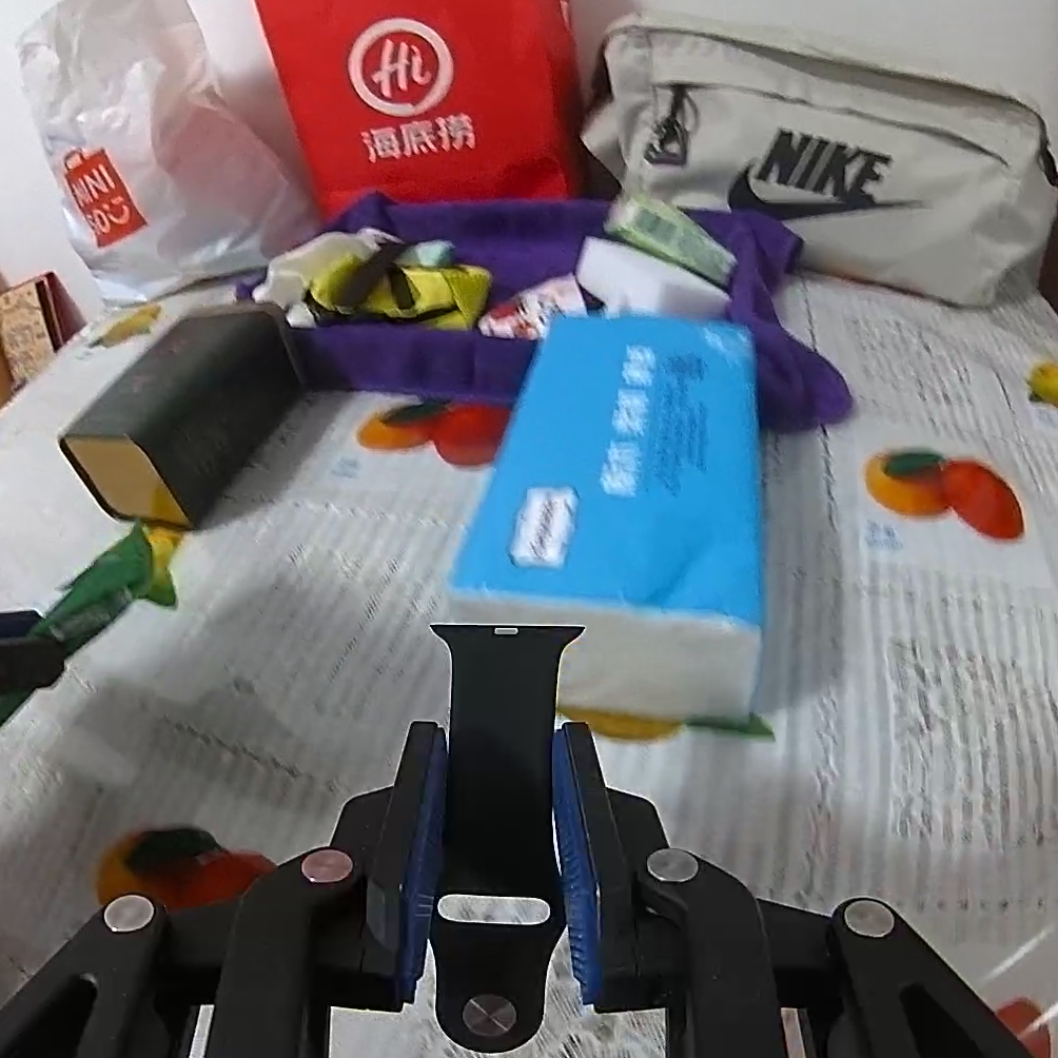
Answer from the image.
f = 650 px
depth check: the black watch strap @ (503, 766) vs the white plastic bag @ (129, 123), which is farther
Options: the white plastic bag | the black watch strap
the white plastic bag
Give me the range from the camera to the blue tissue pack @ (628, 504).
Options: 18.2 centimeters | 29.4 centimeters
18.2 centimeters
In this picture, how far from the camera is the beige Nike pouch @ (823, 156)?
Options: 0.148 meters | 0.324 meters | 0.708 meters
0.324 meters
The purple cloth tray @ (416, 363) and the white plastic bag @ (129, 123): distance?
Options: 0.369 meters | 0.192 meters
0.369 meters
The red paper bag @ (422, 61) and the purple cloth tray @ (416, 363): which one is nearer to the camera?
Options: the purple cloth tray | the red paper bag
the purple cloth tray
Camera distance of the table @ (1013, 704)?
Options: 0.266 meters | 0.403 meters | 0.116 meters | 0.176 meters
0.176 meters
